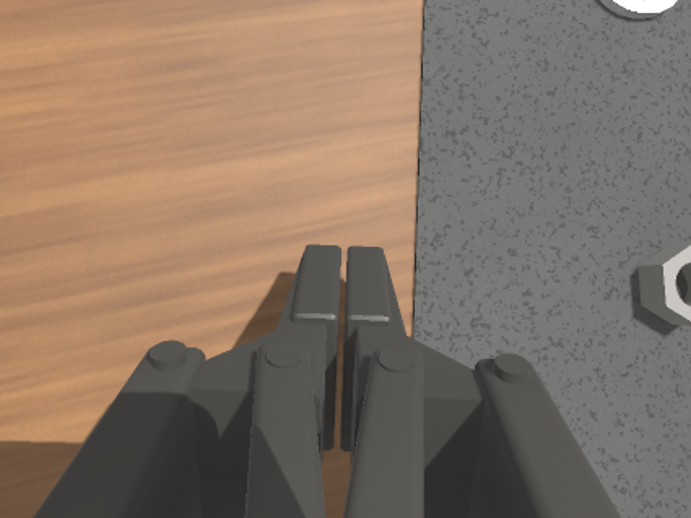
1. Is pixel x=194, y=101 more than 24 centimetres from where the picture was taken?
No.
2. How far is pixel x=647, y=202 from me, looking through this camera in centimetres?
14.0 centimetres.
3. I need to know if pixel x=560, y=291 is closer than 30 centimetres to the camera.
Yes.
4. what is distance of pixel x=643, y=120 to the camera
In centimetres, please.
14.1 centimetres.
